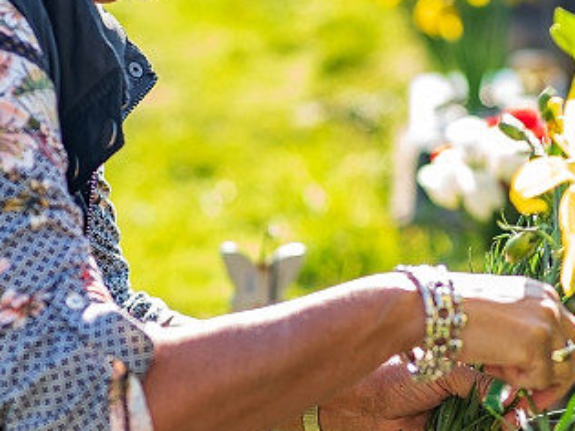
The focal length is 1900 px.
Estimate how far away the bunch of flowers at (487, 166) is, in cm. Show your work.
Edges: (529, 108), (472, 219)
True size ~ 24.7 cm
Size in the image = sqrt((529 - 472)**2 + (219 - 108)**2) = 125 px
Depth = focal length * true size / size in the image = 1900 * 24.7 / 125 = 375.4 cm
